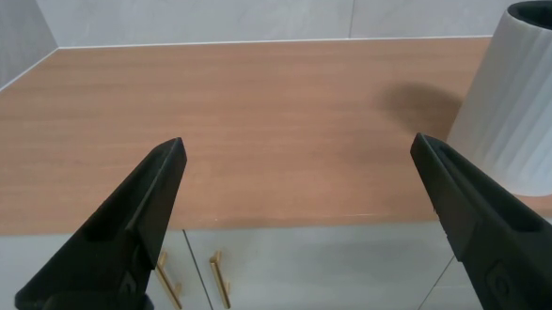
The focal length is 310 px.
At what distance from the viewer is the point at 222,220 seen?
36.1 cm

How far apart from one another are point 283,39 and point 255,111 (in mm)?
373

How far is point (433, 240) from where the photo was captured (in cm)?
42.9

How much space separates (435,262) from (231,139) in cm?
38.3

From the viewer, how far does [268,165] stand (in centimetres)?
43.7

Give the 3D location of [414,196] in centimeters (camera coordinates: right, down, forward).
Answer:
(17.9, 5.4, 38.8)

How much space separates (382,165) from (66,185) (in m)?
0.44

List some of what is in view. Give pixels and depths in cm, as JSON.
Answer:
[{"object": "holder", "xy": [528, 99], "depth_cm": 33.0}]

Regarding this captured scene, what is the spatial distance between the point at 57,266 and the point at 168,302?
501 millimetres

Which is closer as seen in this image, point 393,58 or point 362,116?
point 362,116

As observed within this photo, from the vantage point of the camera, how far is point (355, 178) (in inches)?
16.38

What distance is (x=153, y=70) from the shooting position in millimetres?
693

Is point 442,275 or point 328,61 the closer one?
point 442,275

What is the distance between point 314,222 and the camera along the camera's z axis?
36.7 cm

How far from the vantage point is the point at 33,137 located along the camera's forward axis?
1.642 feet

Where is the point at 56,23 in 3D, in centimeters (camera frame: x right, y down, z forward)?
(-56.2, -33.7, 77.2)

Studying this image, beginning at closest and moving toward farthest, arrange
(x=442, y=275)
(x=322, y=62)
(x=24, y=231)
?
(x=24, y=231), (x=442, y=275), (x=322, y=62)

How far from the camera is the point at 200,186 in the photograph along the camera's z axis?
40.6 centimetres
